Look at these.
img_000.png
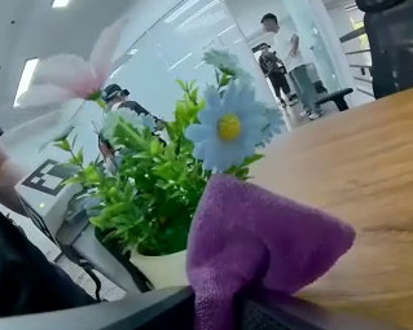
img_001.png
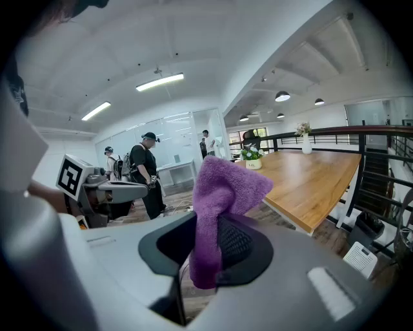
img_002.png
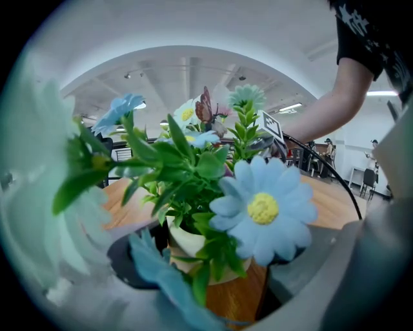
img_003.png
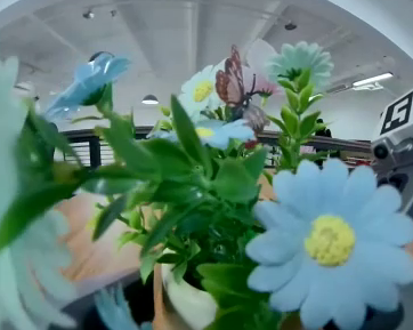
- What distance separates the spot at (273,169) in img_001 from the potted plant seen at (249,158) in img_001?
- Around 19 centimetres.
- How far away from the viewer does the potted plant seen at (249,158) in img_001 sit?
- Estimated at 74 centimetres.
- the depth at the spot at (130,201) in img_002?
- The spot at (130,201) in img_002 sits about 22 centimetres away.
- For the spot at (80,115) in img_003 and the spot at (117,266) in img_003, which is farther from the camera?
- The spot at (80,115) in img_003.
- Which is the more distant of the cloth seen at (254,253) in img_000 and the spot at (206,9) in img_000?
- It's the spot at (206,9) in img_000.
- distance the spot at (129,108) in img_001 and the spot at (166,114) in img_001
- Around 165 centimetres.
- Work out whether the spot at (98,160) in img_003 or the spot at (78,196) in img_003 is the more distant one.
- I'd go with the spot at (98,160) in img_003.
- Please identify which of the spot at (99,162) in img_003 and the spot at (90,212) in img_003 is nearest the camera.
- The nearer one is the spot at (90,212) in img_003.
